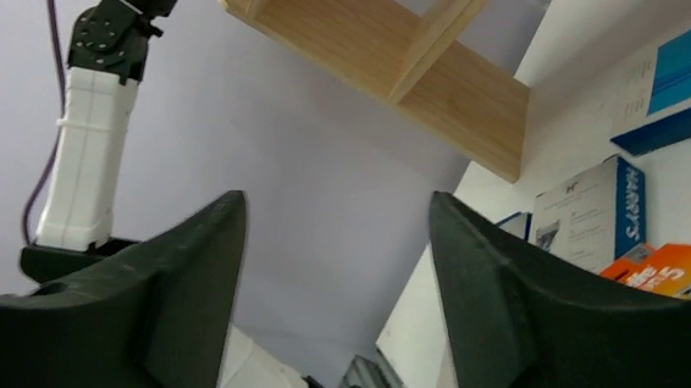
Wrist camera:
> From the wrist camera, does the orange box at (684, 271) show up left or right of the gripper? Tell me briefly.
Easy: right.
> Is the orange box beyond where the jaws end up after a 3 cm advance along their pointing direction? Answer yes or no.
Yes
